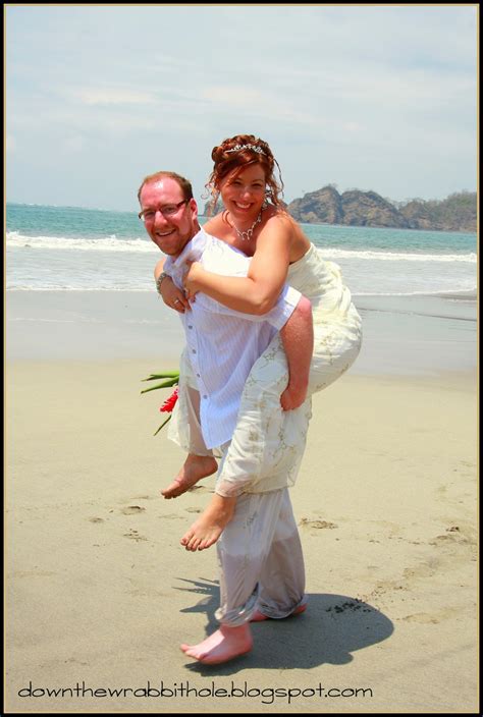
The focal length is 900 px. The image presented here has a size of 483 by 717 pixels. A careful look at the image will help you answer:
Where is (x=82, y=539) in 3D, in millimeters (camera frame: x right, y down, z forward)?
(-720, 817, 4070)

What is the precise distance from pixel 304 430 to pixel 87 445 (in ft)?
8.29

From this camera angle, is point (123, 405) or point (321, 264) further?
point (123, 405)

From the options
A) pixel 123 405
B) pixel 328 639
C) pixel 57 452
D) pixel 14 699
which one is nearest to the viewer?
pixel 14 699

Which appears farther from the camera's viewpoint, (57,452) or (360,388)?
(360,388)

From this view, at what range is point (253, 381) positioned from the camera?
9.87 feet

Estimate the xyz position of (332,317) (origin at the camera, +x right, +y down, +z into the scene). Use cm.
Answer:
(33, -15, 328)

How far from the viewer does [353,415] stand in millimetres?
6523

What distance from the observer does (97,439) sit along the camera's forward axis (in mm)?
5590

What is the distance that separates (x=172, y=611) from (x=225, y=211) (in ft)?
5.05

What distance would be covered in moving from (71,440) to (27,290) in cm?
795

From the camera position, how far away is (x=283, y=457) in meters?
3.10

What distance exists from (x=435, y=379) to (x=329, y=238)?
147 feet

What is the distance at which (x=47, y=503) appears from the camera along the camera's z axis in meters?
4.48

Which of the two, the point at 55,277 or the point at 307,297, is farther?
the point at 55,277

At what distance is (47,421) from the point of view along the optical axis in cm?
594

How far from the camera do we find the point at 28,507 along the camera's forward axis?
14.4ft

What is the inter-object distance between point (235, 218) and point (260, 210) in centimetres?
9

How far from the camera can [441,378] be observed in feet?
27.0

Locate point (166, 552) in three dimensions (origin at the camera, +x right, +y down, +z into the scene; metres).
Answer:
(-0.33, 0.86, 4.01)

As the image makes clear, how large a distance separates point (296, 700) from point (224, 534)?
0.58m

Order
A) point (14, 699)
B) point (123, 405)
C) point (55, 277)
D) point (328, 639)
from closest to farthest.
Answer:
point (14, 699) → point (328, 639) → point (123, 405) → point (55, 277)

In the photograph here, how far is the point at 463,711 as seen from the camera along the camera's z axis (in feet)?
9.45
